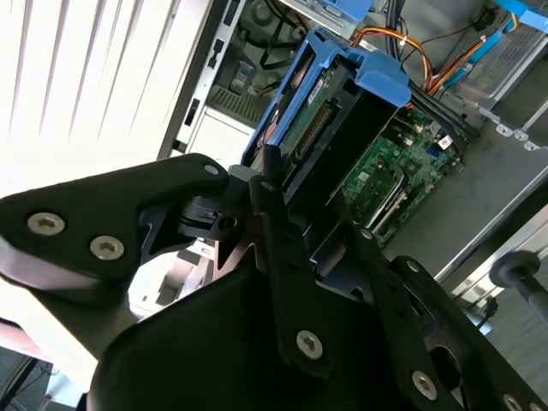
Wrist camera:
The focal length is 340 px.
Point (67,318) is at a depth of 2.5 inches.
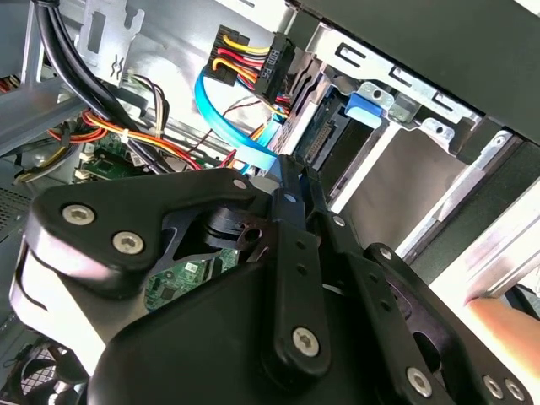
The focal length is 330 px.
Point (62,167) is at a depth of 13.3 inches.
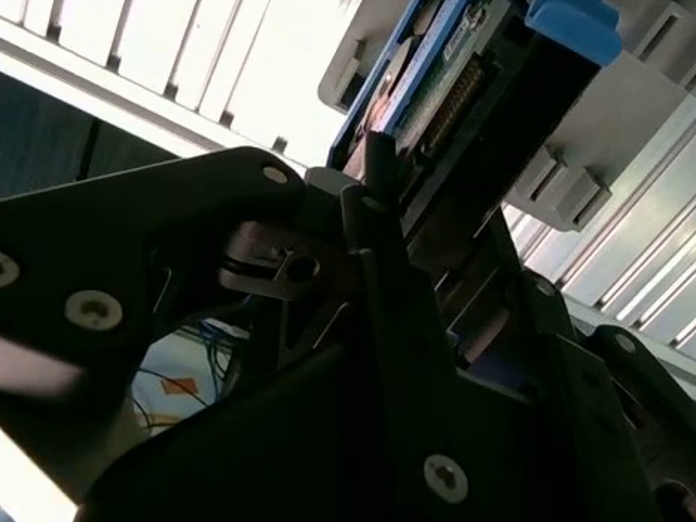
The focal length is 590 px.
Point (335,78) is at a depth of 14.6 inches.
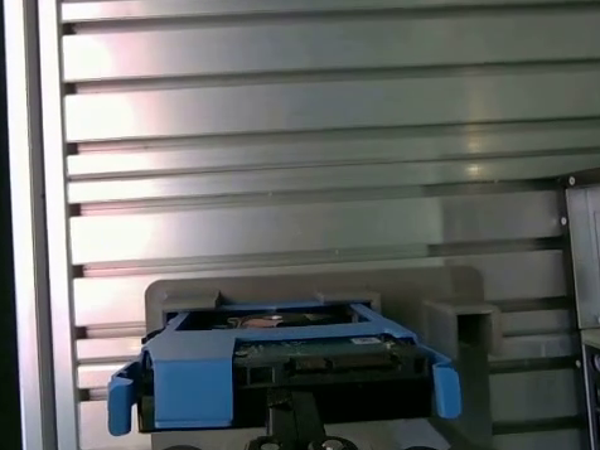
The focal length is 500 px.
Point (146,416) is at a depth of 6.4 inches.
